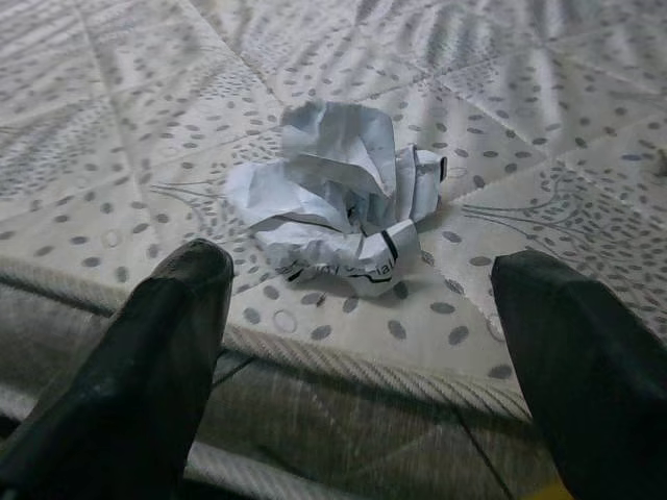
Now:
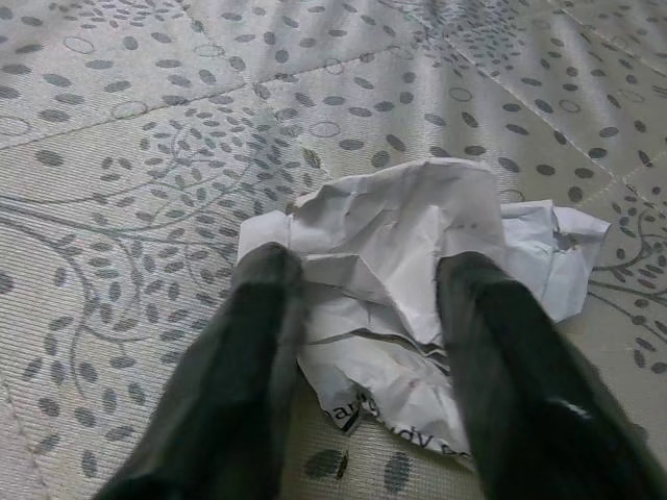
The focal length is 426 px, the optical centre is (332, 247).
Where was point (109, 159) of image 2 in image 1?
[215, 164]
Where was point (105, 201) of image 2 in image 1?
[212, 183]
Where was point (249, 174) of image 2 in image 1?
hidden
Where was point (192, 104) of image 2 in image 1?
[262, 134]
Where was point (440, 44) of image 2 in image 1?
[431, 82]
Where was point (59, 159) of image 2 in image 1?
[191, 165]
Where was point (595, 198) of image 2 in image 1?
[527, 169]
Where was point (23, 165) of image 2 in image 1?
[175, 169]
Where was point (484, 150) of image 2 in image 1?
[446, 145]
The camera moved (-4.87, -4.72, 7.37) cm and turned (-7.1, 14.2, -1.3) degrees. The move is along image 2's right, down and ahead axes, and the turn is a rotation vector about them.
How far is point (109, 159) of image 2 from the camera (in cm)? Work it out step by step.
In image 1: (215, 164)
Lens distortion: small
Corrected for the turn = (215, 164) rotated by (7.1, -14.2, 1.3) degrees = (86, 90)
Parallax in y = 90 − 159 = -69 px
Pixels from centre = 90 − 247 = -157 px
Depth = (focal length × move down − pixels from centre × move ahead) ÷ parallax = (426 × (-4.72) − (-157) × 7.37) ÷ (-69) = (-2010.72 − (-1157.09)) ÷ (-69) = -853.63 ÷ (-69) = 12.4 cm
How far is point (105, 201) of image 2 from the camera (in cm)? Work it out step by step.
In image 1: (212, 183)
Lens distortion: small
Corrected for the turn = (212, 183) rotated by (7.1, -14.2, 1.3) degrees = (83, 112)
Parallax in y = 112 − 201 = -89 px
Pixels from centre = 112 − 247 = -135 px
Depth = (focal length × move down − pixels from centre × move ahead) ÷ parallax = (426 × (-4.72) − (-135) × 7.37) ÷ (-89) = (-2010.72 − (-994.95)) ÷ (-89) = -1015.77 ÷ (-89) = 11.4 cm
